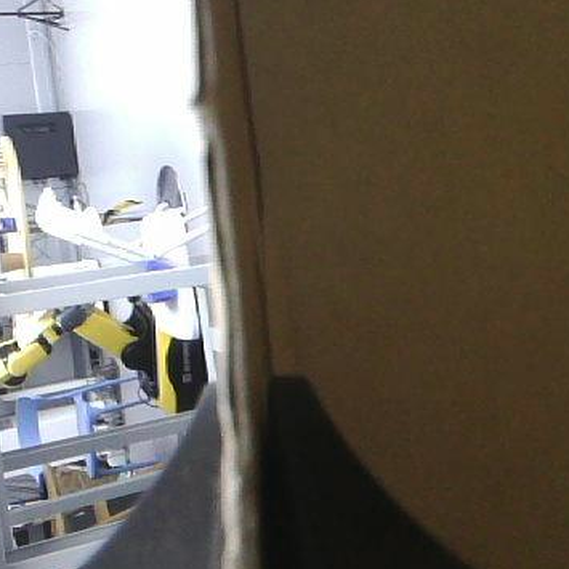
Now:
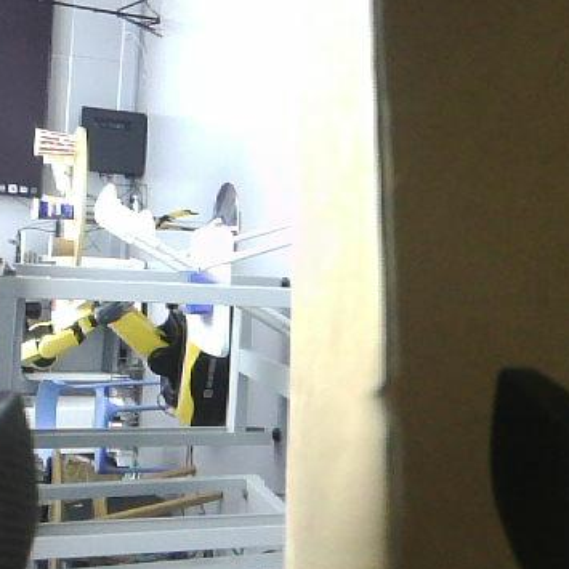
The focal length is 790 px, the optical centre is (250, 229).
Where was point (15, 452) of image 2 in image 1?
on the gripper
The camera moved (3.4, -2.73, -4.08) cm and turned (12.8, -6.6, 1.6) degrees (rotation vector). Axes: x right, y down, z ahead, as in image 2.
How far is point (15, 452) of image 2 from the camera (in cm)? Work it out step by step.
Same point in image 1: it moves with the camera, so can't triangulate
Depth by eye: about 11.0 cm
